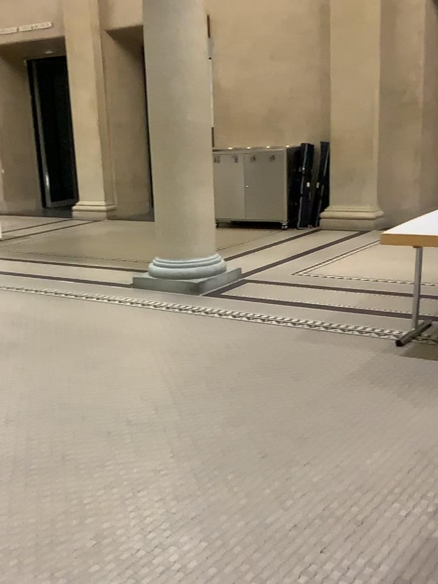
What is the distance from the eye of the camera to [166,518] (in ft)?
9.67

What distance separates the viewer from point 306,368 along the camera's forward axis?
4603mm

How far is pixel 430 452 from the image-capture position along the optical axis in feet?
11.3

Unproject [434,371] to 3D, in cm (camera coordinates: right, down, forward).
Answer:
(121, 45, 446)

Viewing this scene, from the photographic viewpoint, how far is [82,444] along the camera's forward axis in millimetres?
3636

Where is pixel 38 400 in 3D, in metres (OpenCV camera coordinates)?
(-0.99, 0.60, 4.20)

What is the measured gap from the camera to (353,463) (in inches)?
133

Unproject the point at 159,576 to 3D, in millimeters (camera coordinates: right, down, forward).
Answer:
(-199, 953, 2560)

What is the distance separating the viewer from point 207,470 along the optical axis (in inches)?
131

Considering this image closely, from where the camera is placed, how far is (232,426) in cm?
380

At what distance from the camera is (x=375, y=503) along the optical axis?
9.88ft

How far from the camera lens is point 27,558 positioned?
8.80 ft
